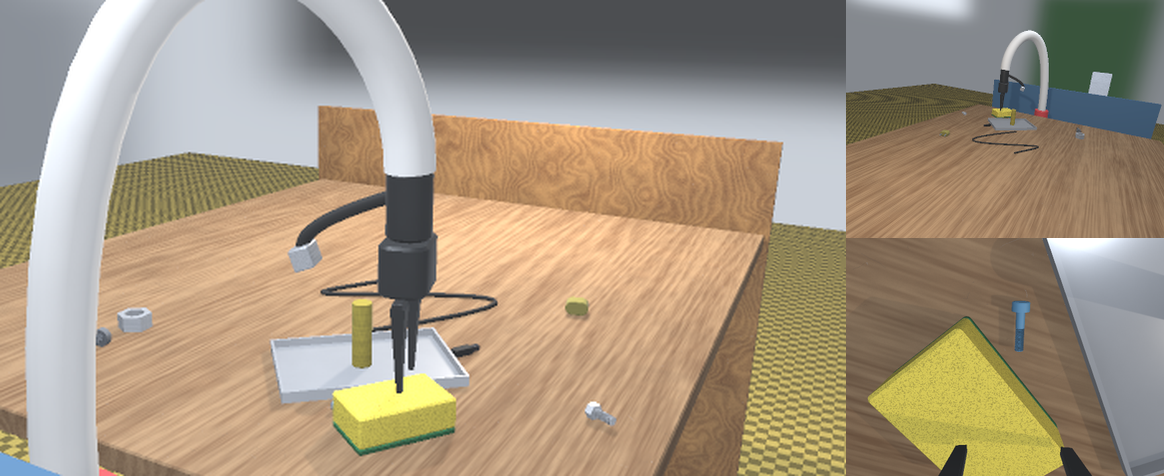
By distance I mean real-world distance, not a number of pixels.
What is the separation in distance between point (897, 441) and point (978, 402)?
0.323ft

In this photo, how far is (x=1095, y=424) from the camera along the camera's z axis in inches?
7.49

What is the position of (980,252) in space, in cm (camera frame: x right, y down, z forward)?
(-1.5, -6.3, 14.8)

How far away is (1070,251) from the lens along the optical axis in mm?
146

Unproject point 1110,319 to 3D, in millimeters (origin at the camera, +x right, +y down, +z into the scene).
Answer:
(67, -24, 160)

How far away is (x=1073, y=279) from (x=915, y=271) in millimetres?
97

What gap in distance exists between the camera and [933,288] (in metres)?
0.154

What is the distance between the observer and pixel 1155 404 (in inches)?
7.14

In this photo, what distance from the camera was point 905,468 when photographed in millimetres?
203

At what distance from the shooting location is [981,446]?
14.9 centimetres

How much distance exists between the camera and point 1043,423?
0.153 meters

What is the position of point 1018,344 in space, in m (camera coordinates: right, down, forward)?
(0.009, -0.008, 0.160)

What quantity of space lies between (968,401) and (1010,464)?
51 millimetres

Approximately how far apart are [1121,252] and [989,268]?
0.257 feet

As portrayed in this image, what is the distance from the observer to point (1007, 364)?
170mm

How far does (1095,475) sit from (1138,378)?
92mm

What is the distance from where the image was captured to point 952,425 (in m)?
0.143
